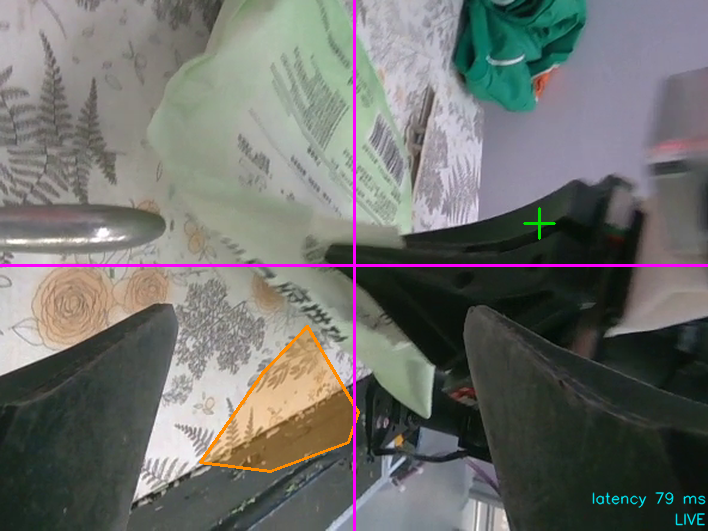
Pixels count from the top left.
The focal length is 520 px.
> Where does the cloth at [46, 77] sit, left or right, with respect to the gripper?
Left
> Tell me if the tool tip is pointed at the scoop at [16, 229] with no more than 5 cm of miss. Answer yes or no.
No
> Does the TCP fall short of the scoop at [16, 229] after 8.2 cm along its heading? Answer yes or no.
No
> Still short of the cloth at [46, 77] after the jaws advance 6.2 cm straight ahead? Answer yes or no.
Yes
